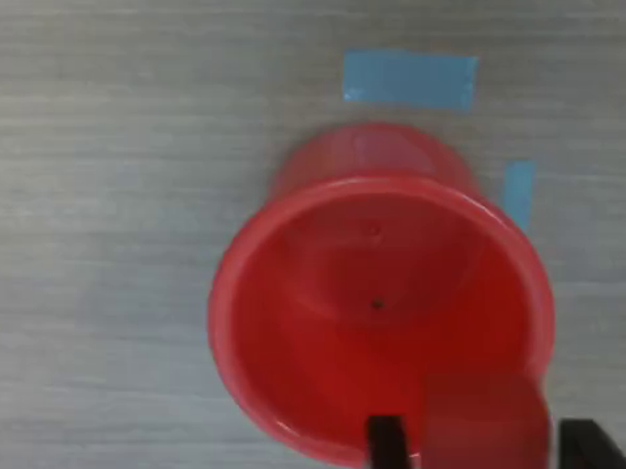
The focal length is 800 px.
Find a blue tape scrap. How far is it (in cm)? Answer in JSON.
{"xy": [379, 75], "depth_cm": 26.7}
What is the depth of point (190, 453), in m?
0.332
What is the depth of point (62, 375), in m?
0.320
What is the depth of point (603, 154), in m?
0.275
